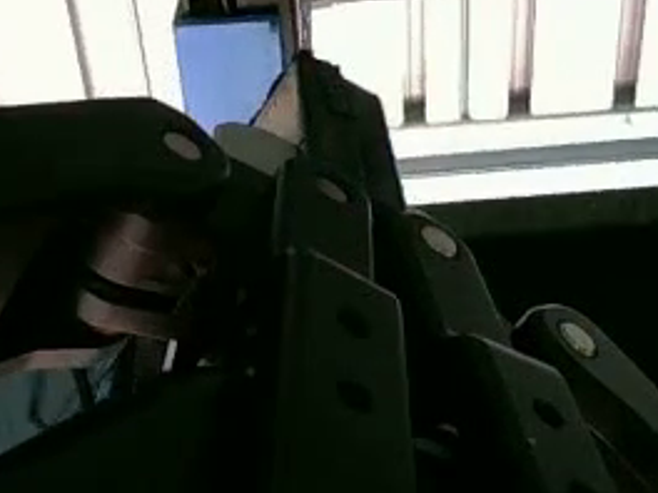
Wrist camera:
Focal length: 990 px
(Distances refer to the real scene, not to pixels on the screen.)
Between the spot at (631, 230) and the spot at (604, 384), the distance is 133.2 centimeters.
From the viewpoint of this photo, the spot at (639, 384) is 11.7 centimeters away.
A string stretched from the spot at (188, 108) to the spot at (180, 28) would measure 1.7 centimeters.
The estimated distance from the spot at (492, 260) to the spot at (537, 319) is 126.3 centimeters.
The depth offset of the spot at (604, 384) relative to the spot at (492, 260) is -125.5 centimeters.
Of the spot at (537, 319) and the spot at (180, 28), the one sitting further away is the spot at (180, 28).
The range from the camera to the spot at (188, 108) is 19.7 centimeters.
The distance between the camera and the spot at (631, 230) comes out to 138.9 centimeters.
